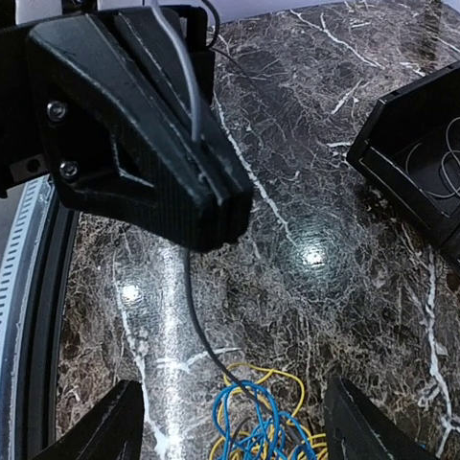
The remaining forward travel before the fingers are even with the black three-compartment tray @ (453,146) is 9.6 in.
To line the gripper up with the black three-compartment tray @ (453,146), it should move 9.4 in right and 1.7 in up.
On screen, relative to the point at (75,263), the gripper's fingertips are lower.
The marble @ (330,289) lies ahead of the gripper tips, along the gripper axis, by 5.8 in.
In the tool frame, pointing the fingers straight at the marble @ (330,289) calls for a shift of 3.1 in right and 2.6 in down.
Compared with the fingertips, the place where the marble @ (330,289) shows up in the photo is higher.
